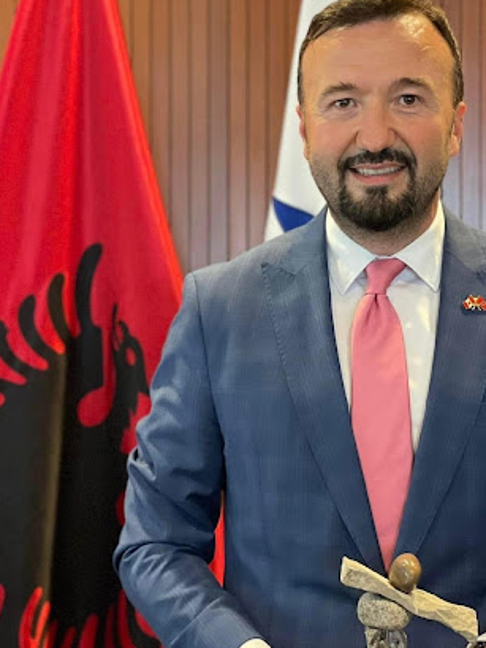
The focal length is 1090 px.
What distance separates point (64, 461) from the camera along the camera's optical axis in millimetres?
2123

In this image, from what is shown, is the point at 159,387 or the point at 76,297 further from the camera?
the point at 76,297

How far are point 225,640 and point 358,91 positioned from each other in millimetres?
734

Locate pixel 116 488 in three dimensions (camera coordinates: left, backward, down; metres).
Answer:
(0.24, -2.13, 0.32)

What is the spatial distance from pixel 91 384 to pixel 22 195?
386 mm

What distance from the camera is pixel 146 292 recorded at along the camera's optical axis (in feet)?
6.93

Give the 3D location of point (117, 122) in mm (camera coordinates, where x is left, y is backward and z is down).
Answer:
(241, -2095, -388)

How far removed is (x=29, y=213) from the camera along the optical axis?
209cm

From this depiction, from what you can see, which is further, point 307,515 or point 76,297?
point 76,297

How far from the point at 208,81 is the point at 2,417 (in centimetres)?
88

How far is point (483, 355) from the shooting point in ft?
4.68

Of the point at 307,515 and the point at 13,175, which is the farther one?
the point at 13,175

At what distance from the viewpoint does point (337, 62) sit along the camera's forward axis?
58.1 inches

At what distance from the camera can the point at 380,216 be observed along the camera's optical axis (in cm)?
146

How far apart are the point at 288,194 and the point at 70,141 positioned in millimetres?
448

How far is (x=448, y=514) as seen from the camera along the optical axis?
4.58ft

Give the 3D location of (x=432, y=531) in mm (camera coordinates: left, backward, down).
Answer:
(-241, -1390, 262)

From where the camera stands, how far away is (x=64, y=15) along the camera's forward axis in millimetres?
2086

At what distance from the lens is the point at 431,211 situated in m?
1.53

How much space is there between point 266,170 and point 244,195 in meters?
0.08

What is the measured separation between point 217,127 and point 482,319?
1.14m
